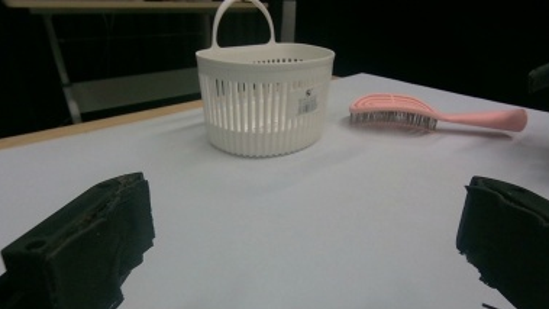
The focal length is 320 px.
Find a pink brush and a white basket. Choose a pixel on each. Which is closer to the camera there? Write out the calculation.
Pink brush: at (378, 109), depth ≈ 42.2 cm
White basket: at (264, 81), depth ≈ 30.1 cm
Depths: 30.1 < 42.2
Closer: white basket
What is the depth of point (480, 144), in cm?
39.7
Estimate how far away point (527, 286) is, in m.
0.07
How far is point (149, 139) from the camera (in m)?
0.38
